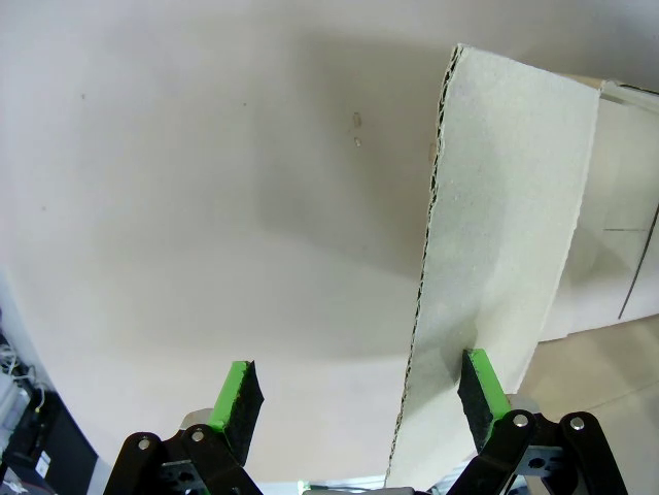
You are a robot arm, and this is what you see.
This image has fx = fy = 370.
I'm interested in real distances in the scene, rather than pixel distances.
need distance the point at (303, 250) to the point at (284, 146)
Roughly is fine. Reply in plain English.
The Euclidean distance from the point at (303, 250) to the point at (284, 146) measures 0.08 metres.
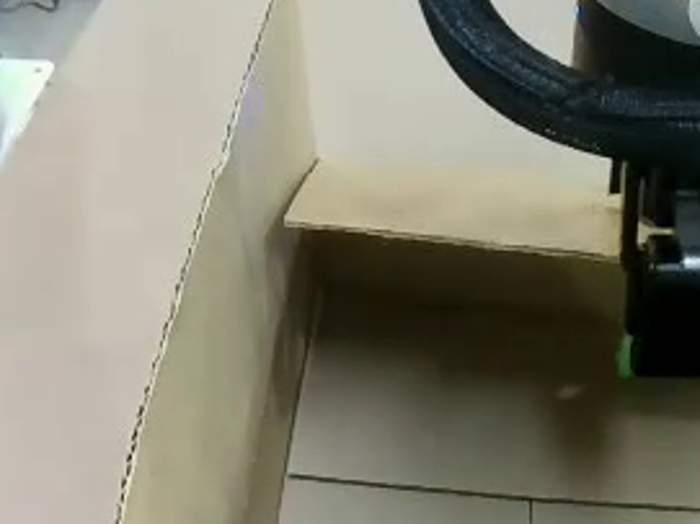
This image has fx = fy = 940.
need distance the point at (205, 24) to the point at (352, 424)
Roughly is fine. Reply in plain English.
The Euclidean distance from the point at (205, 24) to the point at (352, 424) measures 0.38 metres.
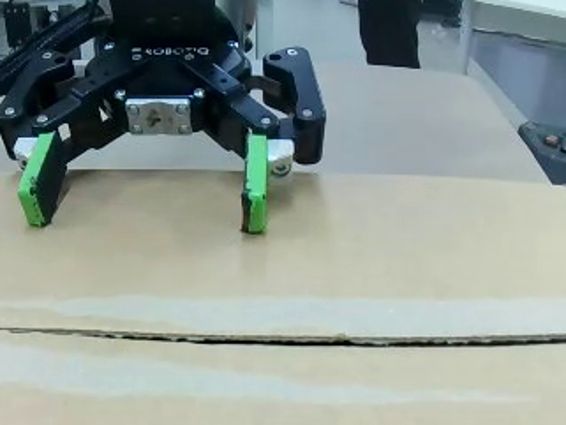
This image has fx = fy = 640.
need distance the point at (189, 293) to the point at (321, 238)
Roughly is fine. Reply in plain English.
The Euclidean distance from the point at (189, 293) to the point at (321, 238) measures 0.06 metres.
